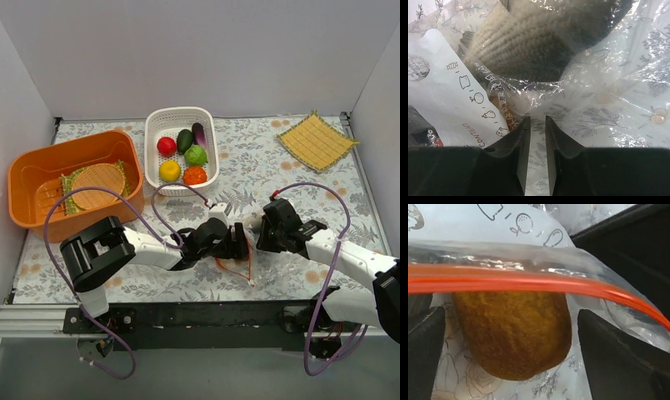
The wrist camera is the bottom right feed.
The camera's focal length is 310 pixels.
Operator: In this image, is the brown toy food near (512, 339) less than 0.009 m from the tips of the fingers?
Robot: no
